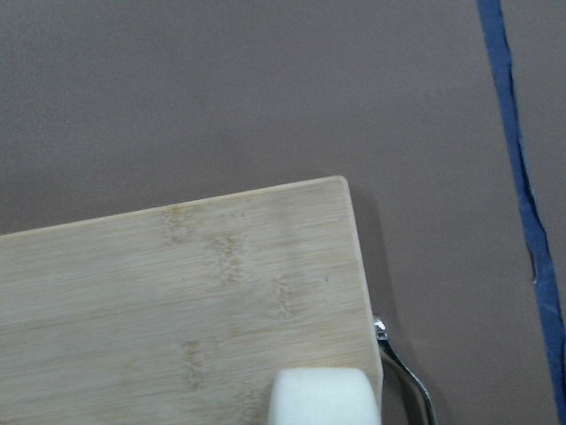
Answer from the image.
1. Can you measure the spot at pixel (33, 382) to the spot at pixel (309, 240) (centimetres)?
12.2 centimetres
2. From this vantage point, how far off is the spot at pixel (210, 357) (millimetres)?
159 millimetres
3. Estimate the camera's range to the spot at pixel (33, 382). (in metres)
0.162 metres
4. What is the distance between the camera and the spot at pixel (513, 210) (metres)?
0.176 metres
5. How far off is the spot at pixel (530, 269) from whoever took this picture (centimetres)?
17.5 centimetres
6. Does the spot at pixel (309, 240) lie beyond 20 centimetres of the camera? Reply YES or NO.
NO
